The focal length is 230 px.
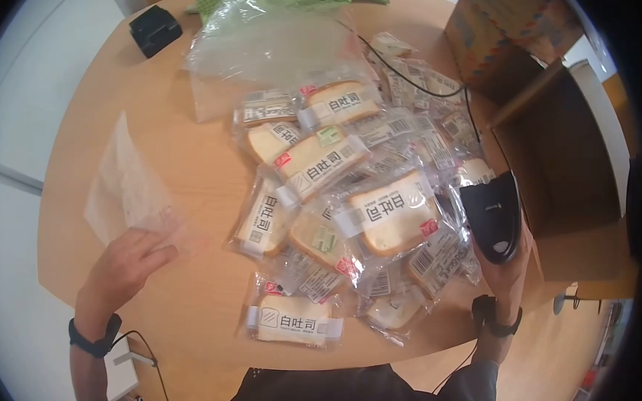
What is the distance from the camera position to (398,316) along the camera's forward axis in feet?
0.984

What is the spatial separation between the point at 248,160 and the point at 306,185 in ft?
0.375

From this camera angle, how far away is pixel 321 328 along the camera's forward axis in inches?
11.28

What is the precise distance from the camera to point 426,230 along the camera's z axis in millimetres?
251

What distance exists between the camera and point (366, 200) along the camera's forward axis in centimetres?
25.9

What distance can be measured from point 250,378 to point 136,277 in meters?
0.352

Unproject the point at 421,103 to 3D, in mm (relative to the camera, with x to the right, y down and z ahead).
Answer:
(187, -178, 356)

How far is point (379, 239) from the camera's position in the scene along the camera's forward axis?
0.807ft

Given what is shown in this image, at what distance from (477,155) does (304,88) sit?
322 millimetres

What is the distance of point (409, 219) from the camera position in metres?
0.254

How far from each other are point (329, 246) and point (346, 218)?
44 mm

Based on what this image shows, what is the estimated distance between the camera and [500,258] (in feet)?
0.599

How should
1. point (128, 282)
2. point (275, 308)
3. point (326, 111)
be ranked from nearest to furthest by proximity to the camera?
point (128, 282)
point (275, 308)
point (326, 111)

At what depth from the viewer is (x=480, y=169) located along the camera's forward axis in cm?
31.8

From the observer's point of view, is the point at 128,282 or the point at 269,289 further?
the point at 269,289

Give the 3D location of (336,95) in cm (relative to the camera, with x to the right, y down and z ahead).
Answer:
(2.8, -16.9, 33.4)

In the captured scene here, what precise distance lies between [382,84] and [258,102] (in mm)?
234

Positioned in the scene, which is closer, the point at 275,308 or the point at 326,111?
the point at 275,308

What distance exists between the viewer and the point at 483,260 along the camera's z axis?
0.213 meters

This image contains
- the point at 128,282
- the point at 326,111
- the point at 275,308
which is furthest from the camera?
the point at 326,111

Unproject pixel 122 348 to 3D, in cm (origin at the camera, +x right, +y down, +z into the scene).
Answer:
(-127.5, 97.2, 78.0)

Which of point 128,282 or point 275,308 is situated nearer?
point 128,282

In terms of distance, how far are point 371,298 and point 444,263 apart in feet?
0.394
